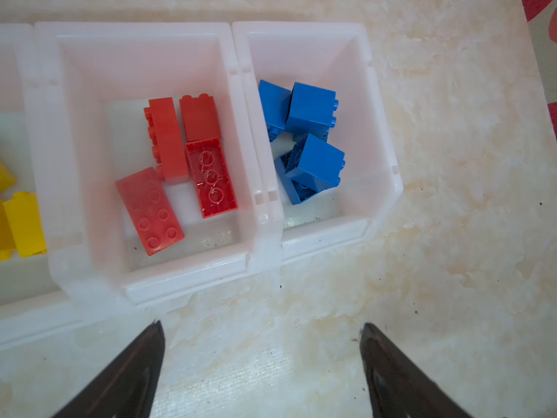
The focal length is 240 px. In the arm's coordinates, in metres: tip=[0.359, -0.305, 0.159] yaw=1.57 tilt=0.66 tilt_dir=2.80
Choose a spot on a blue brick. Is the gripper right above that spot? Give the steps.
Blue brick: at (316, 160)
Going straight down, the gripper lands at: (225, 282)
Gap right in the image ≈ 0.072 m
Gap up in the image ≈ 0.095 m
Image right, in the arm's axes = (cos(yaw), sin(yaw)) = (cos(1.57), sin(1.57)) = (0.001, 1.000)
Image up, in the arm's axes = (-sin(yaw), cos(yaw)) = (-1.000, 0.001)
Move = gap right × image right + gap up × image up = 0.072 × (0.001, 1.000) + 0.095 × (-1.000, 0.001) = (-0.095, 0.072) m
Goal = tip + move = (0.359, -0.305) + (-0.095, 0.072) = (0.264, -0.233) m
Distance to move = √((-0.095)² + 0.072²) = 0.119 m
Lined up (within 0.02 m)? 0.119 ≥ 0.02, so no
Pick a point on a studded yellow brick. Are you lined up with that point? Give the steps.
Studded yellow brick: at (22, 207)
Going straight down, the gripper lands at: (225, 282)
Gap right in the image ≈ -0.144 m
Gap up in the image ≈ 0.055 m
Image right, in the arm's axes = (cos(yaw), sin(yaw)) = (cos(1.57), sin(1.57)) = (0.001, 1.000)
Image up, in the arm's axes = (-sin(yaw), cos(yaw)) = (-1.000, 0.001)
Move = gap right × image right + gap up × image up = -0.144 × (0.001, 1.000) + 0.055 × (-1.000, 0.001) = (-0.055, -0.144) m
Goal = tip + move = (0.359, -0.305) + (-0.055, -0.144) = (0.304, -0.449) m
Distance to move = √((-0.055)² + (-0.144)²) = 0.154 m
Lined up (within 0.02 m)? 0.154 ≥ 0.02, so no
